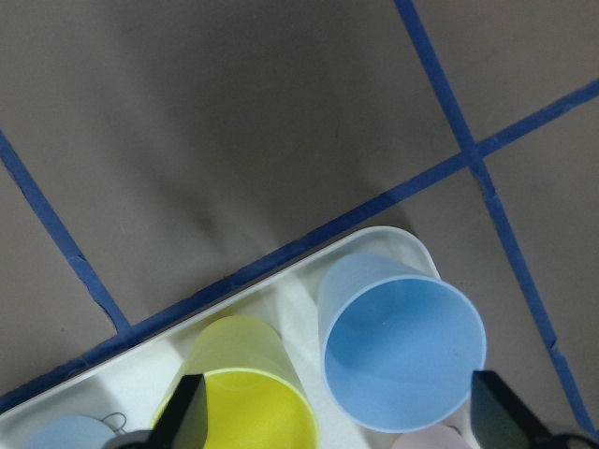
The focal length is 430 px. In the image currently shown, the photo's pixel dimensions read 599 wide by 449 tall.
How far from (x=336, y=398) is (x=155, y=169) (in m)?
0.158

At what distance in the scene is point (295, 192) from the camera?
0.859 ft

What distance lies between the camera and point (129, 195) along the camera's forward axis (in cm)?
25.1

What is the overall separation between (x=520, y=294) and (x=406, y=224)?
96 mm

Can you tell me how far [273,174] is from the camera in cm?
25.8

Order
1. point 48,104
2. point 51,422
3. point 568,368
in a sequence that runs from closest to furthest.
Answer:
point 48,104 < point 51,422 < point 568,368

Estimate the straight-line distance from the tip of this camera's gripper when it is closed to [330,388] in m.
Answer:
0.040

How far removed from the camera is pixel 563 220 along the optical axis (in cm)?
28.6

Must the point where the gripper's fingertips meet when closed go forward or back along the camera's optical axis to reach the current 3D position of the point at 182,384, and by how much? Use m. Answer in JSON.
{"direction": "back", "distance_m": 0.024}

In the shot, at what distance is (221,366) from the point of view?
18.6 centimetres

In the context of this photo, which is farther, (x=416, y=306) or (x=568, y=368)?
(x=568, y=368)

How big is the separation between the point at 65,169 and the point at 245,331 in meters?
0.136

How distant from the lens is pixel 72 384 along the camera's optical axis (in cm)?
26.1

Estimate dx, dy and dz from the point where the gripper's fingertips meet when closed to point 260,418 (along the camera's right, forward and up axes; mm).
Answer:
(-35, 72, -46)

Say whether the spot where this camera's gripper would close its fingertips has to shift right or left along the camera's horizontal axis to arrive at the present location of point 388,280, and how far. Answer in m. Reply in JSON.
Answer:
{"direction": "right", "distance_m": 0.027}

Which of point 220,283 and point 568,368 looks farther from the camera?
point 568,368

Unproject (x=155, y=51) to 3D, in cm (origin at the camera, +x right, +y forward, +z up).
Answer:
(-8.0, 23.8, 9.6)

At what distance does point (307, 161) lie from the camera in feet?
0.850

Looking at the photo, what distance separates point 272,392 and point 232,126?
0.152 meters

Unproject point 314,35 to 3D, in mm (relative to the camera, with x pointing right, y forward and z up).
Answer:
(7, 246, 109)

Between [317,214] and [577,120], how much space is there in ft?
0.578

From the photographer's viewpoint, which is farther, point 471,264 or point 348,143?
point 471,264

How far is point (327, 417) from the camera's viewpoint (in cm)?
29.1

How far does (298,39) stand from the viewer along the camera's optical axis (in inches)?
9.67

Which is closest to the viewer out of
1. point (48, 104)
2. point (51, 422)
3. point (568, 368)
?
point (48, 104)

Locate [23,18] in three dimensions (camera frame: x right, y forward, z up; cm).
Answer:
(-14.7, 22.8, 11.0)

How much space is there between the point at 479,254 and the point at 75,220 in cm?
25.0
